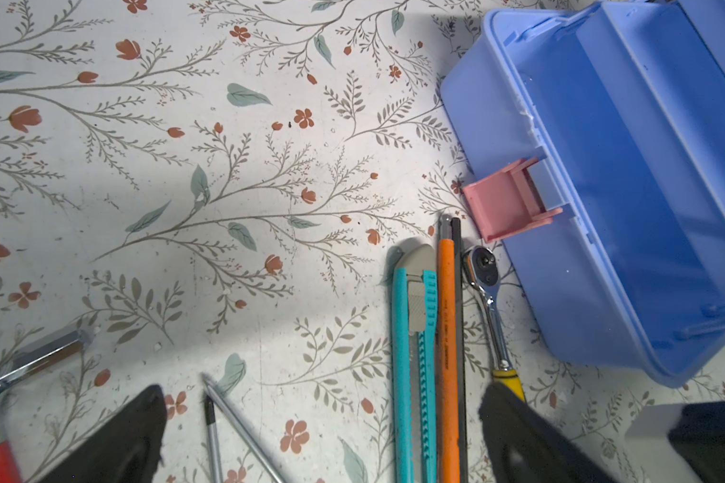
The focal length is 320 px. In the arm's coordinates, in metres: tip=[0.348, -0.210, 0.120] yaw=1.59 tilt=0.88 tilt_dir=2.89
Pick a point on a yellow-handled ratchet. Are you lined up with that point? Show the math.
Yellow-handled ratchet: pixel (484, 279)
Where the gripper would land if lowered straight down: (265, 378)
Gap right in the image ≈ 0.158 m
Gap up in the image ≈ 0.060 m
Image right, in the arm's axes = (cos(yaw), sin(yaw)) = (cos(1.59), sin(1.59)) = (-0.019, 1.000)
Image up, in the arm's axes = (-sin(yaw), cos(yaw)) = (-1.000, -0.019)
Move = gap right * image right + gap up * image up = 0.158 * (-0.019, 1.000) + 0.060 * (-1.000, -0.019) = (-0.063, 0.157) m
New position = tip + move = (0.348, -0.210) + (-0.063, 0.157) = (0.285, -0.053) m
Distance to move = sqrt((-0.063)^2 + 0.157^2) = 0.169 m
Lined up (within 0.02 m)? 0.169 >= 0.02, so no
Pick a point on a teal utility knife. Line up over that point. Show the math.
Teal utility knife: pixel (413, 378)
Where the gripper would land if lowered straight down: (265, 378)
Gap right in the image ≈ 0.095 m
Gap up in the image ≈ -0.003 m
Image right, in the arm's axes = (cos(yaw), sin(yaw)) = (cos(1.59), sin(1.59)) = (-0.019, 1.000)
Image up, in the arm's axes = (-sin(yaw), cos(yaw)) = (-1.000, -0.019)
Move = gap right * image right + gap up * image up = 0.095 * (-0.019, 1.000) + (-0.003) * (-1.000, -0.019) = (0.001, 0.095) m
New position = tip + move = (0.348, -0.210) + (0.001, 0.095) = (0.349, -0.115) m
Distance to move = sqrt(0.001^2 + 0.095^2) = 0.095 m
Lined up already (within 0.02 m)? 0.095 >= 0.02, so no
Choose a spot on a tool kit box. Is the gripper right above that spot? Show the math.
Tool kit box: pixel (633, 181)
Where the gripper would land if lowered straight down: (265, 378)
Gap right in the image ≈ 0.314 m
Gap up in the image ≈ 0.146 m
Image right, in the arm's axes = (cos(yaw), sin(yaw)) = (cos(1.59), sin(1.59)) = (-0.019, 1.000)
Image up, in the arm's axes = (-sin(yaw), cos(yaw)) = (-1.000, -0.019)
Move = gap right * image right + gap up * image up = 0.314 * (-0.019, 1.000) + 0.146 * (-1.000, -0.019) = (-0.152, 0.311) m
New position = tip + move = (0.348, -0.210) + (-0.152, 0.311) = (0.196, 0.101) m
Distance to move = sqrt((-0.152)^2 + 0.311^2) = 0.346 m
Lined up (within 0.02 m)? 0.346 >= 0.02, so no
